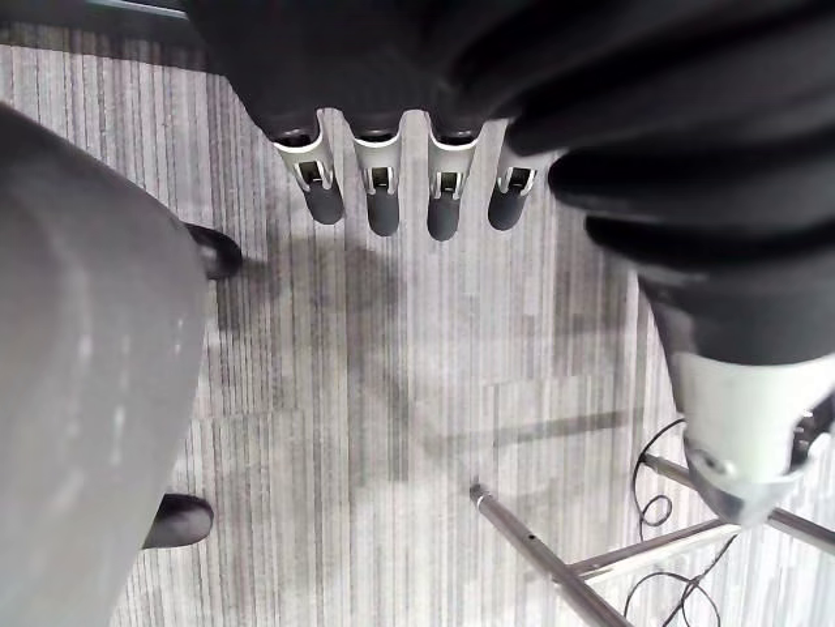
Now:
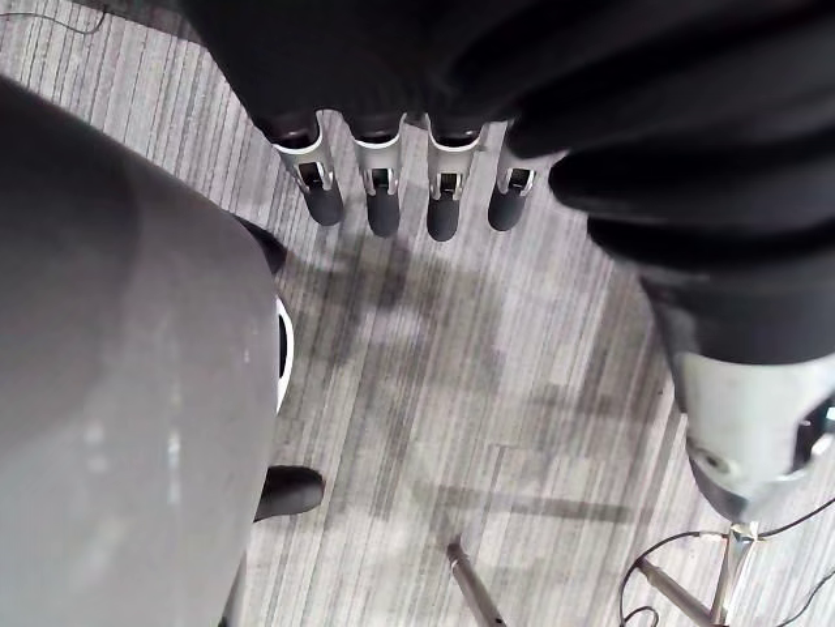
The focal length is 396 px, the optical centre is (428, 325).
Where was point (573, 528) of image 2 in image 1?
[577, 442]
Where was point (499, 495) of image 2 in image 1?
[503, 430]
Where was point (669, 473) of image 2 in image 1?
[650, 370]
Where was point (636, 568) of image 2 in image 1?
[641, 464]
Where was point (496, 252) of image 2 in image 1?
hidden
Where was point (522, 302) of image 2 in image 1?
[481, 245]
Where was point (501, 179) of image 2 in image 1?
on the gripper
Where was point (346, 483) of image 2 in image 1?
[359, 458]
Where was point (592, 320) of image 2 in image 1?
[549, 247]
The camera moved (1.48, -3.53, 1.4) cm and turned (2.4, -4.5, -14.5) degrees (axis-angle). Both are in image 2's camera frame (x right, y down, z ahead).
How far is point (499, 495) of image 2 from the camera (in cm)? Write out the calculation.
In image 1: (503, 430)
Lens distortion: small
Corrected for the turn = (503, 430) rotated by (-2.4, 4.5, 14.5) degrees = (505, 470)
Parallax in y = 470 - 495 = -25 px
Pixels from centre = 470 - 325 = 145 px
Depth = (focal length * move down - pixels from centre * move ahead) / parallax = (396 * (-3.53) - 145 * 1.4) / (-25) = (-1397.88 - 203) / (-25) = -1600.88 / (-25) = 64.0 cm
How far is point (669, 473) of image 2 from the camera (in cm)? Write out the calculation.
In image 1: (650, 370)
Lens distortion: small
Corrected for the turn = (650, 370) rotated by (-2.4, 4.5, 14.5) degrees = (673, 451)
Parallax in y = 451 - 473 = -22 px
Pixels from centre = 451 - 325 = 126 px
Depth = (focal length * move down - pixels from centre * move ahead) / parallax = (396 * (-3.53) - 126 * 1.4) / (-22) = (-1397.88 - 176.4) / (-22) = -1574.28 / (-22) = 71.6 cm
